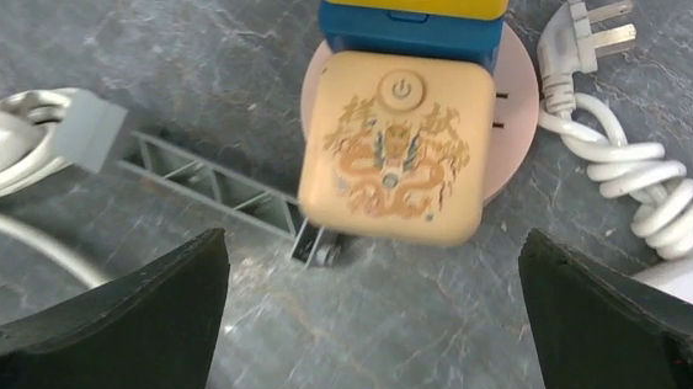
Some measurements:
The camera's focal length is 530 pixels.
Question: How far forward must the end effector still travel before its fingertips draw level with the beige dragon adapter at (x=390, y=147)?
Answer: 29 millimeters

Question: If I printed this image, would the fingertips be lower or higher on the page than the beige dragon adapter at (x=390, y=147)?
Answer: lower

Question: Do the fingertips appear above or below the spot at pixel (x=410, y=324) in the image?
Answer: above

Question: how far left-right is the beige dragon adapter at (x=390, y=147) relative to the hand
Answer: 5 millimeters to the right

